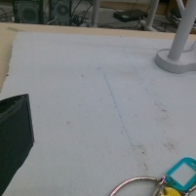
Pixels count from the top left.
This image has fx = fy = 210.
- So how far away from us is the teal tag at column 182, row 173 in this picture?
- 196 mm
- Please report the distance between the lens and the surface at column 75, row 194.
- 174 mm
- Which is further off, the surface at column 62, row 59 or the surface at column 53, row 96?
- the surface at column 62, row 59
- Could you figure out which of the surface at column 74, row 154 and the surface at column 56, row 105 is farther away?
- the surface at column 56, row 105
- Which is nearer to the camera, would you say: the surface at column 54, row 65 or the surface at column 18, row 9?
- the surface at column 54, row 65
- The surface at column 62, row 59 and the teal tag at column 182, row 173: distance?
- 229 mm
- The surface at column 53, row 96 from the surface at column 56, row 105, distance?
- 16 mm
